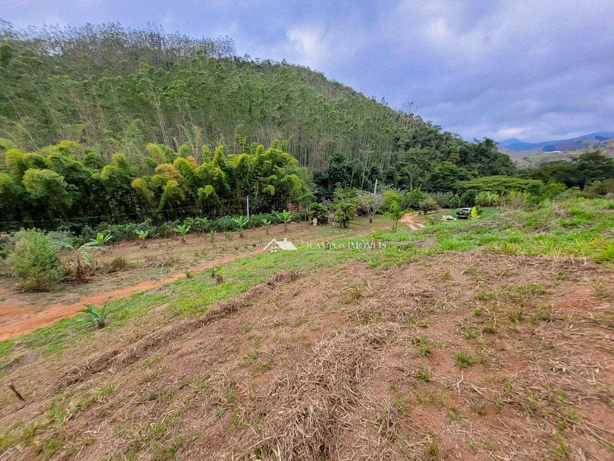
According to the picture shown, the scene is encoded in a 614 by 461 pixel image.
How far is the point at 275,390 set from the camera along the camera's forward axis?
1.82m

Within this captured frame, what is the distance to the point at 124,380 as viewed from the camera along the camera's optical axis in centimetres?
229

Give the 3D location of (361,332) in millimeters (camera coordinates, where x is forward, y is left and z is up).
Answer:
(2275, -543, -1016)

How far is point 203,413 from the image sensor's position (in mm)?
1751

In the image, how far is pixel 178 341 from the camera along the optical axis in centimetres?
287

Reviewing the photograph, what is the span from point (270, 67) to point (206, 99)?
96.4ft

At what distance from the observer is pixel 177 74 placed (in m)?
18.4

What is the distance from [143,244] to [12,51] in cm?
2075

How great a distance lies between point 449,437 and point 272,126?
2247cm

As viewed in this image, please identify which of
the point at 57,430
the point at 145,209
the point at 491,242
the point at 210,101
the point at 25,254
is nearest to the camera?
the point at 57,430

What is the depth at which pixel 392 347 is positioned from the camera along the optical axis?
203cm

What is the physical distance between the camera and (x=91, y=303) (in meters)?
5.38

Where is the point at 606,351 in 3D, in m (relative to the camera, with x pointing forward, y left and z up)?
(1.56, -2.06, -0.83)

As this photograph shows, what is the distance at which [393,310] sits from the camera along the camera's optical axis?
8.50ft

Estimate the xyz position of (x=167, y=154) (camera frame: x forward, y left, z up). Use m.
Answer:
(13.40, 8.19, 4.47)

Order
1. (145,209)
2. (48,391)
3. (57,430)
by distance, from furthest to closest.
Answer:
(145,209), (48,391), (57,430)

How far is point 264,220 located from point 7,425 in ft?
36.7

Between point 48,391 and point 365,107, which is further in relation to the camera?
point 365,107

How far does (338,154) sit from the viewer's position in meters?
22.2

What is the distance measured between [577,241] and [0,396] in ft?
24.2

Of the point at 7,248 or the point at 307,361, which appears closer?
the point at 307,361

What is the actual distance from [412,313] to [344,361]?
1.01 m

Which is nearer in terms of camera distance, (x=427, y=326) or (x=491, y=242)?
(x=427, y=326)
